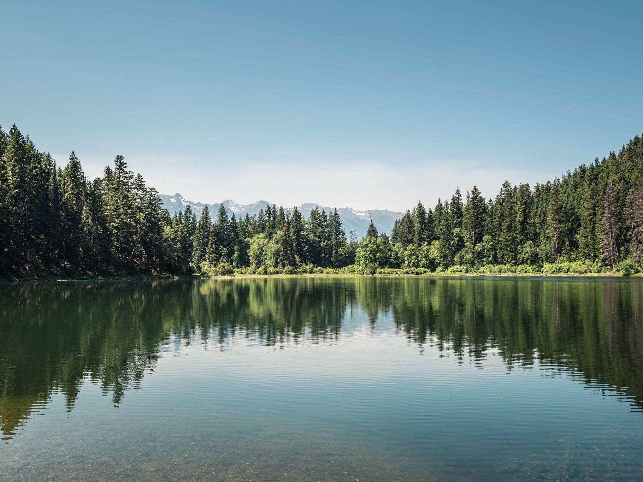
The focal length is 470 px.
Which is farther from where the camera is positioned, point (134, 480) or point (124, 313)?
point (124, 313)

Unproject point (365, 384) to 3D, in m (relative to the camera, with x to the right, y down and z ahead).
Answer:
(1.56, 5.10, 16.73)

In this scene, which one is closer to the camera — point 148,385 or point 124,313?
point 148,385

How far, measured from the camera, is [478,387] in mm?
16235

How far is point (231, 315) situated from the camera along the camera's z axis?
122ft

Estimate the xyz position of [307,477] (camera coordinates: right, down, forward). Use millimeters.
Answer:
(-272, 4572, 9081)

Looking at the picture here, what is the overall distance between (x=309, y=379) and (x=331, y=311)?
23656mm

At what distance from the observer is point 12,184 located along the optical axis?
72220mm

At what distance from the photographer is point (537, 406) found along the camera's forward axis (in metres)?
14.2

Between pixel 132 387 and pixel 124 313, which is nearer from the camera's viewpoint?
pixel 132 387

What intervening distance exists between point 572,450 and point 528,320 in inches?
943

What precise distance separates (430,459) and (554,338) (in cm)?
1906

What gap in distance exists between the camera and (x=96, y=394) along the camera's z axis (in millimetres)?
14852

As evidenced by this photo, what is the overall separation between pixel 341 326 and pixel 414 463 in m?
21.9

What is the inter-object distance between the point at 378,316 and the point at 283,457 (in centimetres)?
2797

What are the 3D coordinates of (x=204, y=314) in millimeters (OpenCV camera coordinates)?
(-9418, 5915, 37536)

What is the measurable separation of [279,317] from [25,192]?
61704mm

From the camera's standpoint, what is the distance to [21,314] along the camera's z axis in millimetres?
33402

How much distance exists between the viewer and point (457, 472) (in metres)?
9.50

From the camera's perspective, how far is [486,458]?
1025 cm

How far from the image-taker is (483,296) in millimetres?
54348

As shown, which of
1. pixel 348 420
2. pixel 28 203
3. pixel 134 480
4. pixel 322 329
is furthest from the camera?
pixel 28 203

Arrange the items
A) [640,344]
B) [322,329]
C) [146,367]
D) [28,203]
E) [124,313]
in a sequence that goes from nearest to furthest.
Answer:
[146,367], [640,344], [322,329], [124,313], [28,203]
